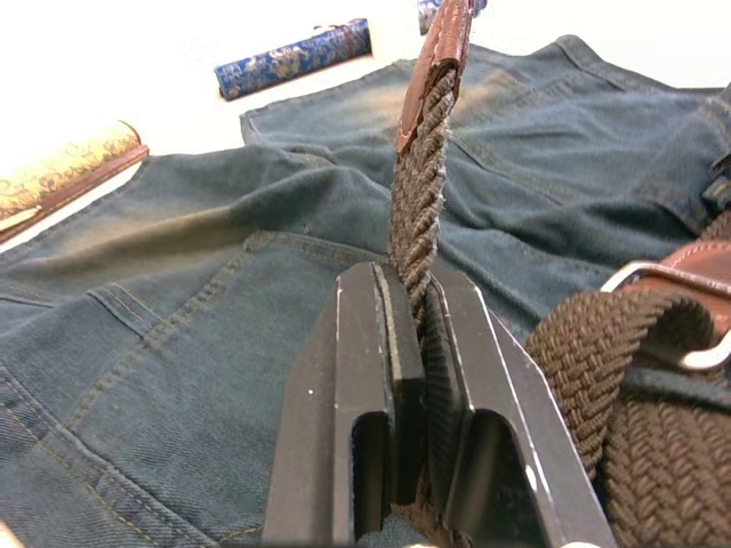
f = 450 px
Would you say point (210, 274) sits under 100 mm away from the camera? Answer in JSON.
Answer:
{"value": false}
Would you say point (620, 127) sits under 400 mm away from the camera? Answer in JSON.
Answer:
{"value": true}
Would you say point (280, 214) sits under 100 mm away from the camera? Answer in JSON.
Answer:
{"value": false}
